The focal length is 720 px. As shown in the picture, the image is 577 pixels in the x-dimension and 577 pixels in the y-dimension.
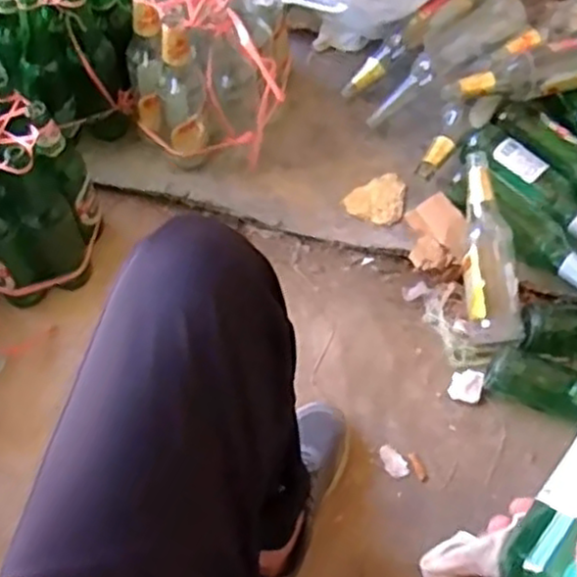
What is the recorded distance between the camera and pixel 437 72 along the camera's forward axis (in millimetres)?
1124

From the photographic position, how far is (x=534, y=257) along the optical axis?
103.0cm

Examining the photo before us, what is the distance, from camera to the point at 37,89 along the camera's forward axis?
3.367 ft

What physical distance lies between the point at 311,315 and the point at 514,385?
281 millimetres

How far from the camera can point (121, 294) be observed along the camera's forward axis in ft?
1.569

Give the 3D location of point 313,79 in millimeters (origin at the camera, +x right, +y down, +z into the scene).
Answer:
(38, -331, 1212)

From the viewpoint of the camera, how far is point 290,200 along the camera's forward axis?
104.7cm

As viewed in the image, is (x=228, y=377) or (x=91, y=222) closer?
(x=228, y=377)

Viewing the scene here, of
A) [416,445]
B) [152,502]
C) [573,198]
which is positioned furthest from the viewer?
[573,198]

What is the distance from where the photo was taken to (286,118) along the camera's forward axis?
117.2 cm

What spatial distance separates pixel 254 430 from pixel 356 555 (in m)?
0.487

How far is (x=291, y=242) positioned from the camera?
3.551ft

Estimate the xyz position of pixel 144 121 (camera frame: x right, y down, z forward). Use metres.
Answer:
(-0.211, -0.240, 1.070)

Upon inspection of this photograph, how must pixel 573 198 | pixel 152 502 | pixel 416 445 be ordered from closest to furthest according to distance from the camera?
1. pixel 152 502
2. pixel 416 445
3. pixel 573 198

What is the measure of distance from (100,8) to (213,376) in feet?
2.390

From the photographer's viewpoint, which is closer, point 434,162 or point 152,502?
point 152,502

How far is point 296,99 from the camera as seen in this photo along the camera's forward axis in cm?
119.8

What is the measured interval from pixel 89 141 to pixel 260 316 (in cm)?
74.5

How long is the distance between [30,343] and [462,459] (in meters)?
0.607

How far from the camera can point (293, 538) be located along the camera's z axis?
0.783 m

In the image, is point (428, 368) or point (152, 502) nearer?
point (152, 502)

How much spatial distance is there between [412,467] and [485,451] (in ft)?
0.322

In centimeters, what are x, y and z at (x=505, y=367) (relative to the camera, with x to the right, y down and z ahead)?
(27.5, 10.3, 94.4)
